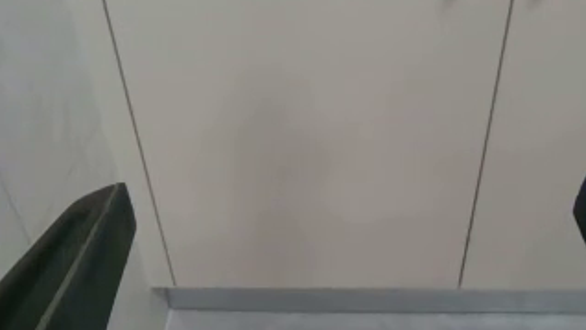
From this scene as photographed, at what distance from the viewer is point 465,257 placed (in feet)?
2.526

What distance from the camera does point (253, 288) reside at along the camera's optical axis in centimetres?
79.6

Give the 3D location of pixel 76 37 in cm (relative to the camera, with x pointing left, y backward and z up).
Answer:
(20.2, -58.5, 11.7)

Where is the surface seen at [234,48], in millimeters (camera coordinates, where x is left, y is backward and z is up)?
(56, -610, 113)

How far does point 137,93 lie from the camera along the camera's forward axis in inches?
25.15

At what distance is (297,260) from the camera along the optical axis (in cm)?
77.1

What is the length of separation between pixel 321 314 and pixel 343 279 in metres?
0.130

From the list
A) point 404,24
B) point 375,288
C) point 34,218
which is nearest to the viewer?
point 34,218

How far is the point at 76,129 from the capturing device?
0.583 meters

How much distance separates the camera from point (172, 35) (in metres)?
0.603

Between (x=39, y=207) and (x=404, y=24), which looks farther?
(x=404, y=24)

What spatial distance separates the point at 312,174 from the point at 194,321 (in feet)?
1.083

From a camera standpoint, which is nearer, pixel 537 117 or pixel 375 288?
pixel 537 117

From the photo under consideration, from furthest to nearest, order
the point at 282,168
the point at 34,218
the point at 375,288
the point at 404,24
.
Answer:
the point at 375,288 → the point at 282,168 → the point at 404,24 → the point at 34,218

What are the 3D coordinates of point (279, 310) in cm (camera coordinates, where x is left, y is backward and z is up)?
(2.1, -89.7, -22.0)

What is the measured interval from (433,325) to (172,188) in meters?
0.438

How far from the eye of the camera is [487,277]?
0.789 m

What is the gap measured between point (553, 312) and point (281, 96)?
0.547 m

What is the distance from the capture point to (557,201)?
0.716 meters

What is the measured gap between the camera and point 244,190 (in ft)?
2.325

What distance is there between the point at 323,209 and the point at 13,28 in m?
0.381

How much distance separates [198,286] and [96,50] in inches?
13.18

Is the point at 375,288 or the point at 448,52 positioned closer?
the point at 448,52
